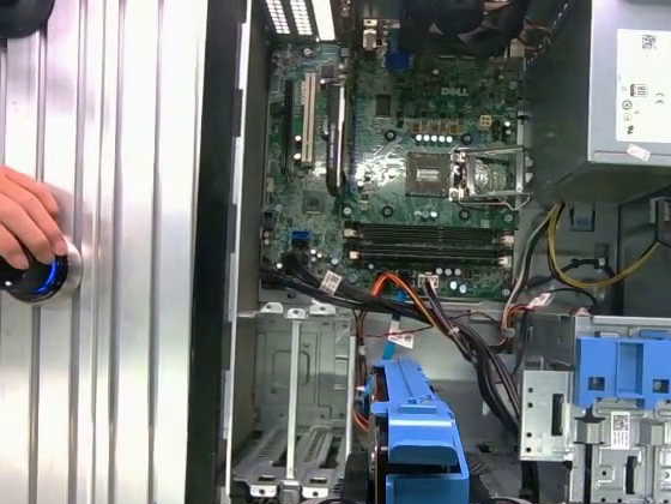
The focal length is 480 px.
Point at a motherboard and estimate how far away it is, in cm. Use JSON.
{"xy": [379, 129], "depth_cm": 46.2}
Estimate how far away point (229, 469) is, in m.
0.308
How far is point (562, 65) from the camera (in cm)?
37.3
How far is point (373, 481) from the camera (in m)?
0.134
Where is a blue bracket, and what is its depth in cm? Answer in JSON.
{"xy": [427, 483], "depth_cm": 12.1}
